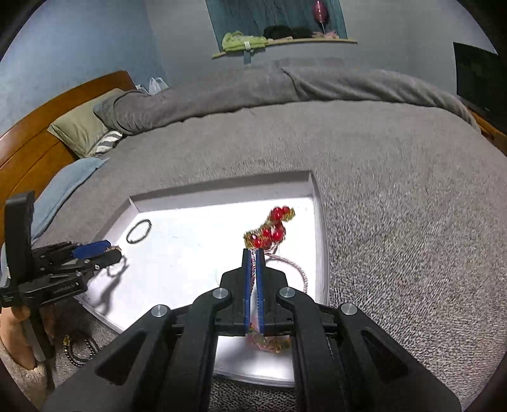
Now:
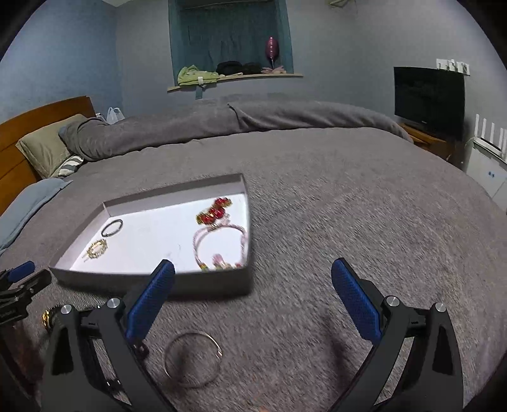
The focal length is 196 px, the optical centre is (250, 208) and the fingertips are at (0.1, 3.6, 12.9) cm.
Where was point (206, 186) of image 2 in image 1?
[260, 184]
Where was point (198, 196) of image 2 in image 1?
[249, 195]
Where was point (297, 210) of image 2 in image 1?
[386, 241]
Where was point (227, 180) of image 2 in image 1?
[290, 178]
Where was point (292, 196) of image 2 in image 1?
[378, 211]
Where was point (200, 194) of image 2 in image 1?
[252, 194]
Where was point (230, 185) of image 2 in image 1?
[294, 185]
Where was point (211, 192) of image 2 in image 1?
[267, 193]
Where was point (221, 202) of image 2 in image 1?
[281, 214]
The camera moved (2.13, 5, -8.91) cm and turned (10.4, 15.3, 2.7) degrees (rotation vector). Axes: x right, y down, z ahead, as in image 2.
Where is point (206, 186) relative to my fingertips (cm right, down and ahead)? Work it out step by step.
Same point in image 1: (260, 184)
Lens distortion: small
Corrected for the turn = (260, 184) rotated by (-10.4, -15.3, -2.7) degrees = (207, 221)
Disparity in y = 221 − 186 = 35 px
Pixels from centre = 221 − 208 = 13 px
Depth = (focal length × move down − pixels from centre × move ahead) ÷ disparity = (196 × 5 − 13 × (-8.91)) ÷ 35 = (980 − (-115.83)) ÷ 35 = 1095.83 ÷ 35 = 31.3 cm
Right of the camera ≈ -7.3 cm
Down from the camera ≈ -3.6 cm
Offset = (right, down, depth) − fingertips = (-7.3, -3.6, 31.3) − (0.1, 3.6, 12.9) = (-7.4, -7.2, 18.4) cm
Between the fingers? no
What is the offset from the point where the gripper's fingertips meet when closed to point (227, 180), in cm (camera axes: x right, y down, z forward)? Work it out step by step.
Same point in image 1: (290, 178)
Lens distortion: small
Corrected for the turn = (290, 178) rotated by (-10.4, -15.3, -2.7) degrees = (236, 214)
Disparity in y = 214 − 180 = 34 px
Pixels from centre = 214 − 208 = 6 px
Depth = (focal length × move down − pixels from centre × move ahead) ÷ disparity = (196 × 5 − 6 × (-8.91)) ÷ 34 = (980 − (-53.46)) ÷ 34 = 1033.46 ÷ 34 = 30.4 cm
Right of the camera = (x − centre x) × depth ÷ focal length = (227 − 250) × 30.4 ÷ 196 = -3.6 cm
Down from the camera = (y − centre y) × depth ÷ focal length = (180 − 208) × 30.4 ÷ 196 = -4.3 cm
Offset = (right, down, depth) − fingertips = (-3.6, -4.3, 30.4) − (0.1, 3.6, 12.9) = (-3.7, -7.9, 17.5) cm
Between the fingers? no
